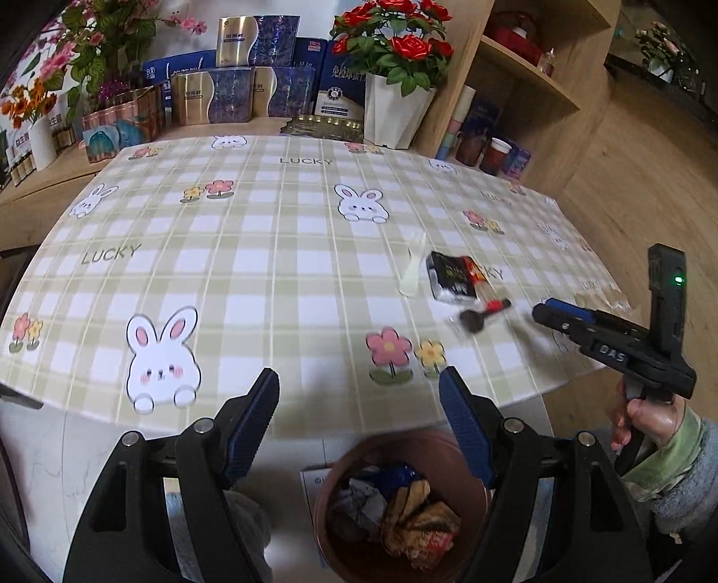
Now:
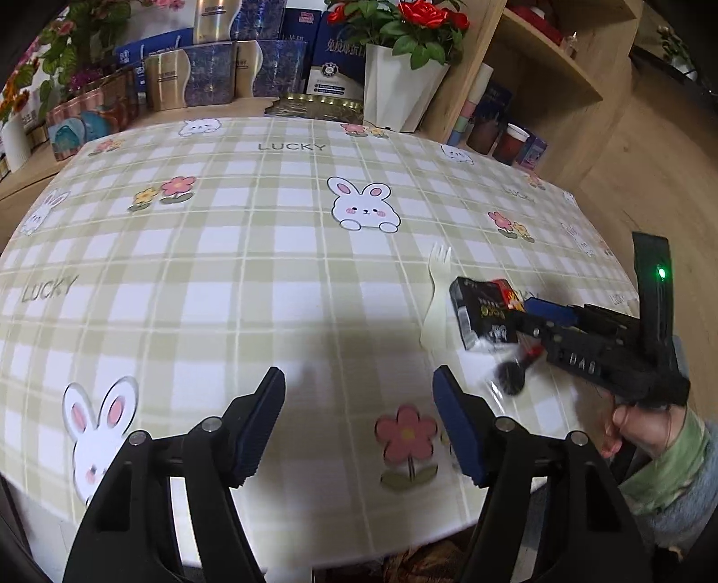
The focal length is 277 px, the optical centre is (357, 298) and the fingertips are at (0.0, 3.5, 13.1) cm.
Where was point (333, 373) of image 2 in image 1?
[338, 304]
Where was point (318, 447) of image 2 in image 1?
[326, 349]
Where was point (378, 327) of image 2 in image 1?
[369, 280]
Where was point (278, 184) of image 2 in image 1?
[298, 189]
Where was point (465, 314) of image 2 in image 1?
[433, 273]
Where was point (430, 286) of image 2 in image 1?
[408, 257]
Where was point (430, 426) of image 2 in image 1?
[406, 343]
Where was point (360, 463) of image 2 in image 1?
[355, 364]
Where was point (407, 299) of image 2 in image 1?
[391, 265]
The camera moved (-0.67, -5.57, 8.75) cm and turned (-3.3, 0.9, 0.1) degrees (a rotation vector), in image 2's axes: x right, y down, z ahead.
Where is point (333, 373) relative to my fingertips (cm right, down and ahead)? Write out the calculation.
In image 1: (338, 304)
Lens distortion: small
With the camera's turn undone = (338, 304) rotated by (3.3, -0.9, -0.1) degrees = (334, 288)
Shift in y = 288 − 373 = -85 px
Pixels from centre = 288 − 298 = -10 px
Depth = (focal length × move down − pixels from centre × move ahead) / shift = (277 × (-5.57) − (-10) × 8.75) / (-85) = (-1542.89 − (-87.5)) / (-85) = -1455.39 / (-85) = 17.1 cm
Right of the camera ≈ -1.5 cm
Down from the camera ≈ 4.8 cm
Offset = (right, down, depth) − fingertips = (-1.5, 4.8, 17.1) − (0.0, 3.5, 13.1) = (-1.5, 1.3, 4.0) cm
Would the fingertips close on that exact spot? no
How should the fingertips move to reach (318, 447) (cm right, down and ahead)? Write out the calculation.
In image 1: (326, 349)
Lens distortion: too large to triangulate
Estimated depth ≈ 14.0 cm
Right of the camera ≈ -2.2 cm
Down from the camera ≈ 8.5 cm
Offset = (right, down, depth) − fingertips = (-2.2, 8.5, 14.0) − (0.0, 3.5, 13.1) = (-2.2, 5.0, 0.9) cm
Would the fingertips close on that exact spot? no
